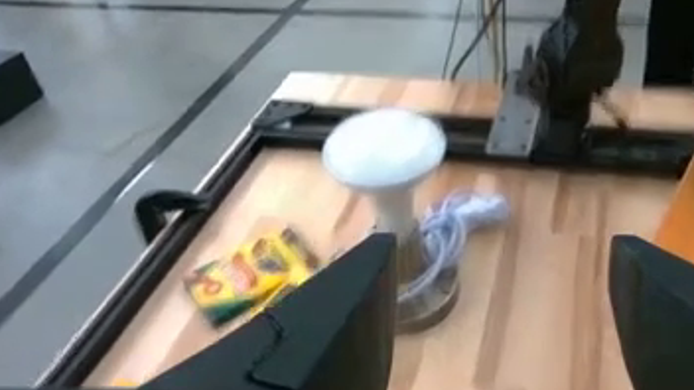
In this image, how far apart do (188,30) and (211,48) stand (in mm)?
278

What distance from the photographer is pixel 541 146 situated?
2.249 feet

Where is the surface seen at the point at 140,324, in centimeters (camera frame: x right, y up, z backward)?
(-18.1, -11.5, -61.8)

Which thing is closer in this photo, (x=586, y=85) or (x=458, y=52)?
(x=586, y=85)

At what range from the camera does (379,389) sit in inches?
3.77

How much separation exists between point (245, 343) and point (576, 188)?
0.635 meters

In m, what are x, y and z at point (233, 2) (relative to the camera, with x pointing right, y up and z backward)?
(-0.585, 1.016, -3.424)

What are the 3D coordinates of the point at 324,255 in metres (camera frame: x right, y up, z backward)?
(-0.019, -0.058, -0.646)

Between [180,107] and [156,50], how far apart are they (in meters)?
0.593

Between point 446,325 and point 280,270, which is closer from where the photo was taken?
point 446,325

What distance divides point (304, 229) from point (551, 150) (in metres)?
0.278

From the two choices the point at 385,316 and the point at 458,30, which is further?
the point at 458,30

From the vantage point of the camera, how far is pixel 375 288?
88 millimetres

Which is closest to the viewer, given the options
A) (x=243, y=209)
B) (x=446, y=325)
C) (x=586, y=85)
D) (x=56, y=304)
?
(x=446, y=325)

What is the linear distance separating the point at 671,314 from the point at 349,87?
81.8cm

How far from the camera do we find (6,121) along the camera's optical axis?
275.8cm

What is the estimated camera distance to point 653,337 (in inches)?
3.31

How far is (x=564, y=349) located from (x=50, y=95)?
283.3 centimetres

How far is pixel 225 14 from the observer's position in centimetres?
332.1

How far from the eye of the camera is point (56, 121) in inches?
106.53

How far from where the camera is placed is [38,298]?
1.936 metres

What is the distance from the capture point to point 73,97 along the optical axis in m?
2.852

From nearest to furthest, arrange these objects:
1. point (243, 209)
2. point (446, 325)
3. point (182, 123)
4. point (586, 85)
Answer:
point (446, 325) → point (586, 85) → point (243, 209) → point (182, 123)
